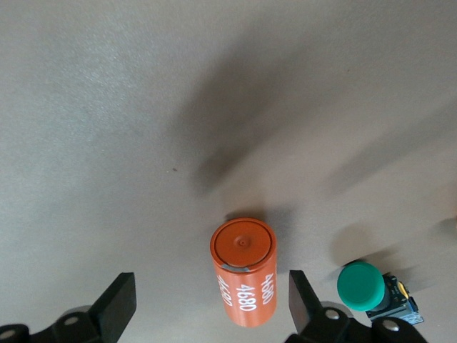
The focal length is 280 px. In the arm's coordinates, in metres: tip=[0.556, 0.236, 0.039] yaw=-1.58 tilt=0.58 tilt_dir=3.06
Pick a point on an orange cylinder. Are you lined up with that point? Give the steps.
Orange cylinder: pixel (243, 243)
Going straight down, the gripper lands at: (216, 244)
Offset right in the picture ~ 0.018 m
Offset up in the picture ~ -0.002 m
Picture right, in the arm's axes = (cos(yaw), sin(yaw)) = (cos(-1.58), sin(-1.58)) = (-0.009, -1.000)
Picture up, in the arm's axes = (-sin(yaw), cos(yaw)) = (1.000, -0.009)
Move = offset right * picture right + offset up * picture up = 0.018 * (-0.009, -1.000) + (-0.002) * (1.000, -0.009) = (-0.002, -0.018) m
Target = tip + move = (0.556, 0.236) + (-0.002, -0.018) = (0.554, 0.218) m
Length of the move = sqrt((-0.002)**2 + (-0.018)**2) = 0.018 m
Lined up (within 0.02 m)? 0.018 < 0.02, so yes
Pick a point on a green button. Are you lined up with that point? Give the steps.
Green button: pixel (360, 286)
Going straight down, the gripper lands at: (216, 244)
Offset right in the picture ~ 0.112 m
Offset up in the picture ~ -0.057 m
Picture right, in the arm's axes = (cos(yaw), sin(yaw)) = (cos(-1.58), sin(-1.58)) = (-0.009, -1.000)
Picture up, in the arm's axes = (-sin(yaw), cos(yaw)) = (1.000, -0.009)
Move = offset right * picture right + offset up * picture up = 0.112 * (-0.009, -1.000) + (-0.057) * (1.000, -0.009) = (-0.058, -0.111) m
Target = tip + move = (0.556, 0.236) + (-0.058, -0.111) = (0.498, 0.125) m
Length of the move = sqrt((-0.058)**2 + (-0.111)**2) = 0.125 m
Lined up (within 0.02 m)? 0.125 >= 0.02, so no
